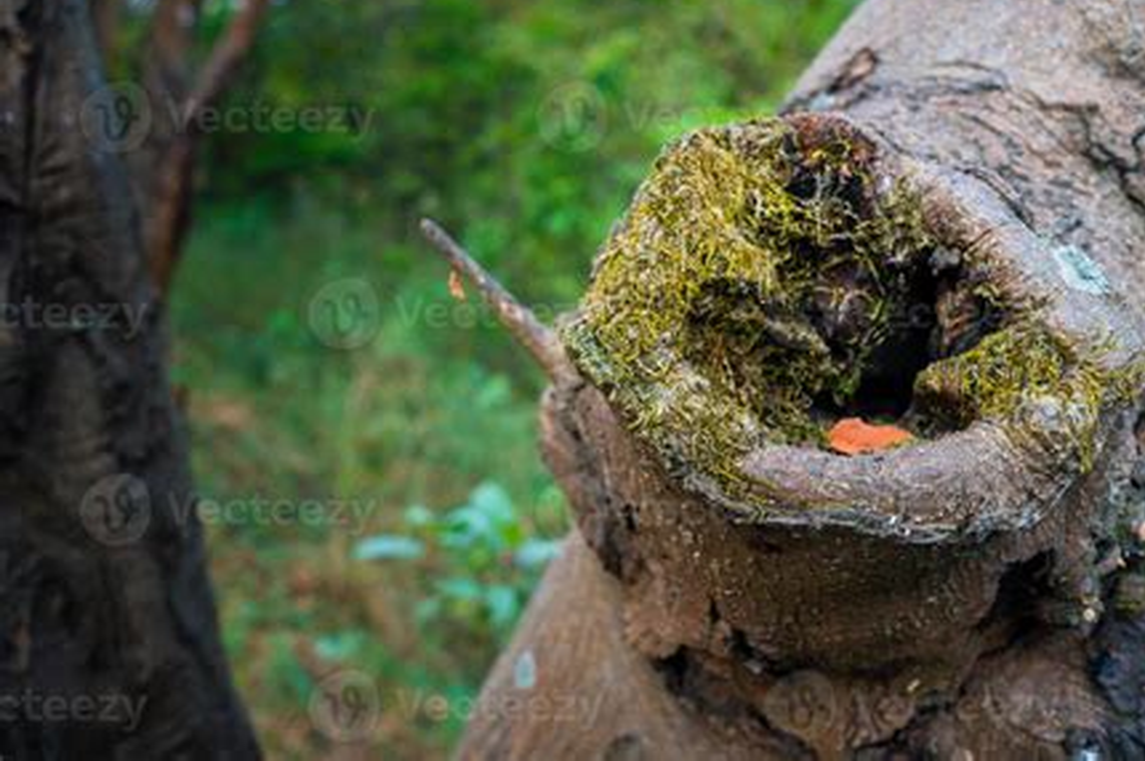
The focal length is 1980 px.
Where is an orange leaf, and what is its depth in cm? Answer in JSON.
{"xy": [864, 437], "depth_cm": 64.7}
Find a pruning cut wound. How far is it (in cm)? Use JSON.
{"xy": [792, 307], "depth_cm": 66.5}
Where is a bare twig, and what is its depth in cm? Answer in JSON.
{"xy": [504, 304], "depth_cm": 74.1}
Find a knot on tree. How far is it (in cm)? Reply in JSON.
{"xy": [824, 344], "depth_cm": 66.4}
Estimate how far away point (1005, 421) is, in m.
0.62
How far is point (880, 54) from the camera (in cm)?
80.9
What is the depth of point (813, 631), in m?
0.66
